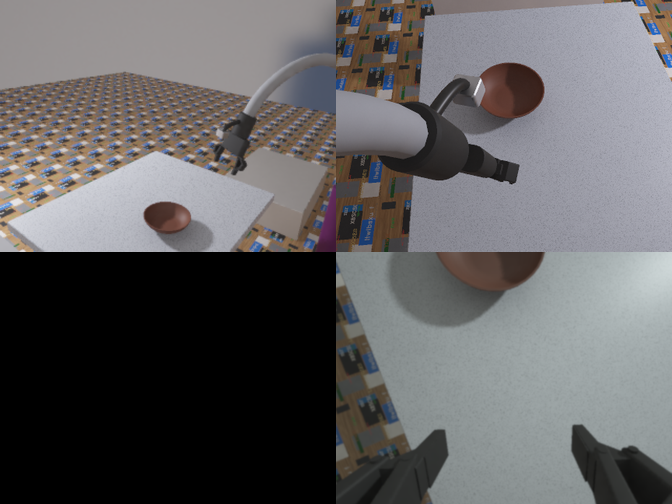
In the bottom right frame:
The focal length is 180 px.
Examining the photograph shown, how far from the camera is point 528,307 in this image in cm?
27.0

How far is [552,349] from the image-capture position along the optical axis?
0.269 m

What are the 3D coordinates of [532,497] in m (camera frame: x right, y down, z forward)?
(0.044, 0.172, 0.262)

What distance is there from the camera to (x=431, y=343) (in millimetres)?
265

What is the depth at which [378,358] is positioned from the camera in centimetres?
26.2

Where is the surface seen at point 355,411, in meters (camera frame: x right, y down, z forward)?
(-0.640, 0.141, 0.857)

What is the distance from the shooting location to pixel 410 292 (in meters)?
0.266

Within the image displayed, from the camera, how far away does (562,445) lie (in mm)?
266

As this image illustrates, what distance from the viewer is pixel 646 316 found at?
27.6 centimetres

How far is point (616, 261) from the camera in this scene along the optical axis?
0.908ft

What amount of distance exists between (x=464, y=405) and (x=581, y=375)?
183 mm

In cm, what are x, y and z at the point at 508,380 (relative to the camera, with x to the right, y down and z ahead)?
(0.9, 0.3, 26.6)

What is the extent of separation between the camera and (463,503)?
260mm
